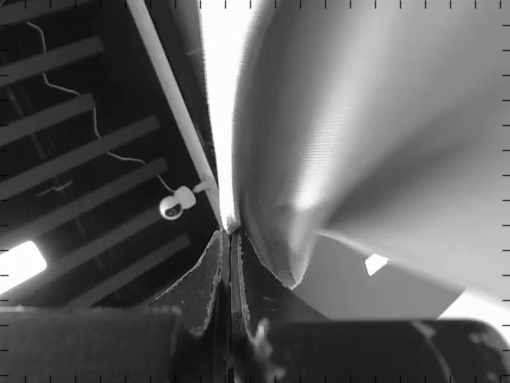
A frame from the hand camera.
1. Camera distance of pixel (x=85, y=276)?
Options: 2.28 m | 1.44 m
1.44 m
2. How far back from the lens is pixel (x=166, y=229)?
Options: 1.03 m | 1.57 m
1.57 m
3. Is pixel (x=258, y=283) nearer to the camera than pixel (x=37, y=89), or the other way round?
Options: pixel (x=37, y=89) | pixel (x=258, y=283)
pixel (x=258, y=283)
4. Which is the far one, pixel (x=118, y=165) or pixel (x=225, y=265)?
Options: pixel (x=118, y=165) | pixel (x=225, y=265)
pixel (x=118, y=165)
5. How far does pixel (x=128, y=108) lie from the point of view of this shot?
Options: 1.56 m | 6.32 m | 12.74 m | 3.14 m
1.56 m
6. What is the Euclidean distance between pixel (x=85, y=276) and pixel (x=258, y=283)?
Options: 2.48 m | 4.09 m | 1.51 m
1.51 m
